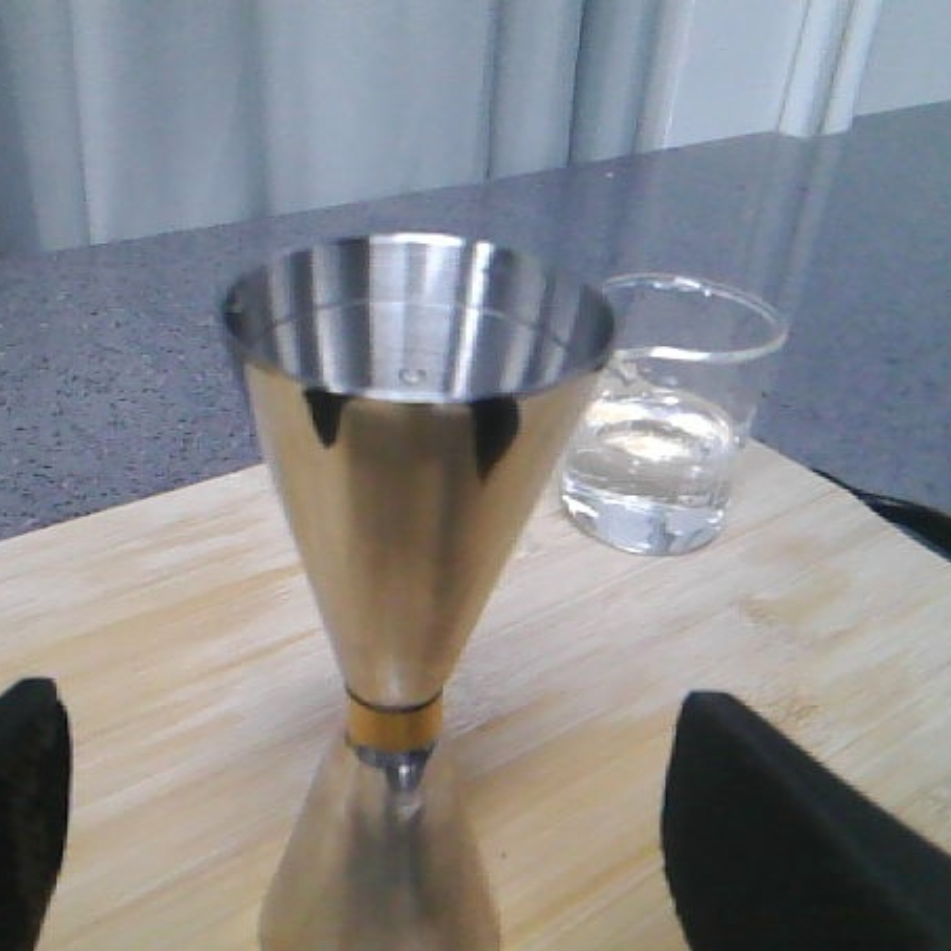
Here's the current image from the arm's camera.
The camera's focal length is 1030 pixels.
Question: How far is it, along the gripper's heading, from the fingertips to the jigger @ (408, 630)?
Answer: approx. 0.019m

